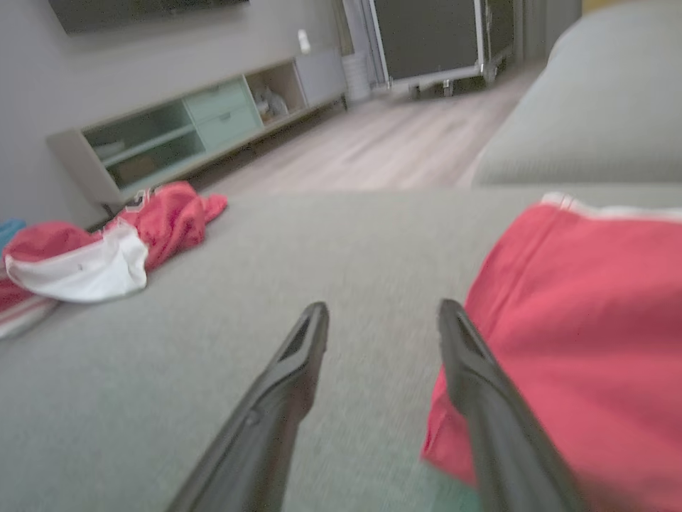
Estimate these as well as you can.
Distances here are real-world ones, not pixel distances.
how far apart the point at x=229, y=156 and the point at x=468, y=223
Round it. 2.68 meters
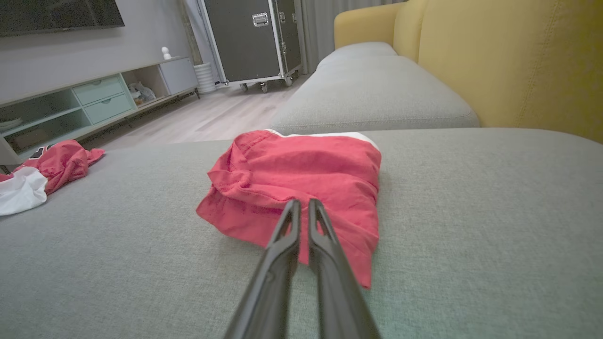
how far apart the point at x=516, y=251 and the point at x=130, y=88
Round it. 3.04 meters
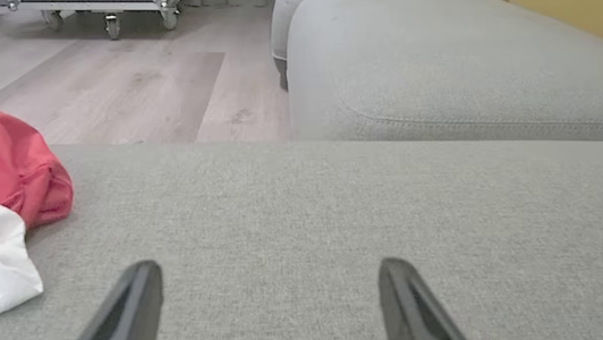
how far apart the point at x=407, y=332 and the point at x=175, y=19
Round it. 2.92 meters
